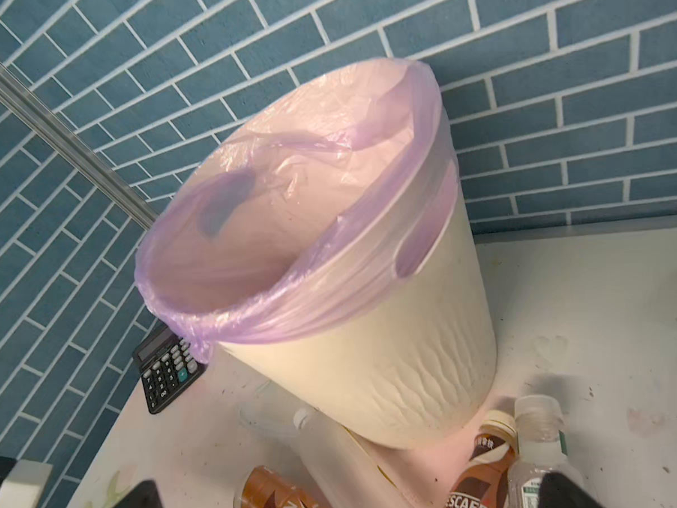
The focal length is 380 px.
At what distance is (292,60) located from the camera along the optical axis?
47.3 centimetres

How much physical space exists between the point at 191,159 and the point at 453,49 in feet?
1.534

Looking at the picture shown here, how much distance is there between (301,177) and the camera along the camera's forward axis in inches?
17.73

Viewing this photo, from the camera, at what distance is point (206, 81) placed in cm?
54.0

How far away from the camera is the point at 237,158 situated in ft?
1.315

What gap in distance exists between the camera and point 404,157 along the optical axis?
0.226 m

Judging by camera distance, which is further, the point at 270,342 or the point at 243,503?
the point at 243,503

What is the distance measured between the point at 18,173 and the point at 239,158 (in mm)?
526

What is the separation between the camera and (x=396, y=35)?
414 mm

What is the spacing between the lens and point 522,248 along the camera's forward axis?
0.514 metres

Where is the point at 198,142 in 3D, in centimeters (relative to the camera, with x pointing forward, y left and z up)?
(64.0, 22.9, 16.8)

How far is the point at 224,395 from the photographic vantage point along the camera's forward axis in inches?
23.99

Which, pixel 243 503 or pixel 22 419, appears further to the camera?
pixel 22 419

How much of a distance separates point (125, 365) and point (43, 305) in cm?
18.8

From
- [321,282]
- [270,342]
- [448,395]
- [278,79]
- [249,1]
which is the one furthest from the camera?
[278,79]

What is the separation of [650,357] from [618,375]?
0.035 m

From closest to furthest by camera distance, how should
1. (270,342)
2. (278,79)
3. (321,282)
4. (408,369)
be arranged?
(321,282), (270,342), (408,369), (278,79)

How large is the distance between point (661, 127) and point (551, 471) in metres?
0.343

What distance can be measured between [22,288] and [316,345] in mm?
670

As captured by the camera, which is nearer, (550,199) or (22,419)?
(550,199)

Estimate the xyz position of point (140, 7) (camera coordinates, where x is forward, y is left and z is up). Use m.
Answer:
(0.488, 0.242, 0.280)

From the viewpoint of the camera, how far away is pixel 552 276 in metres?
0.469

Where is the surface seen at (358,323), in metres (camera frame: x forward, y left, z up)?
(0.244, -0.013, -0.043)
